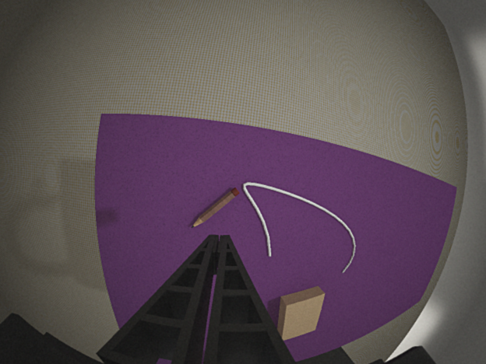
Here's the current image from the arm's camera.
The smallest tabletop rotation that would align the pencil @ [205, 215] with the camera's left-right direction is 38 deg.
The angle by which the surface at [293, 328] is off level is 0 deg.
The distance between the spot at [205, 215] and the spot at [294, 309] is 9.6 in.
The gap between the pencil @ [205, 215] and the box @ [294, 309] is 8.4 in.
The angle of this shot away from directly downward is 14 deg.
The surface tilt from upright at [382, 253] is 90 deg.
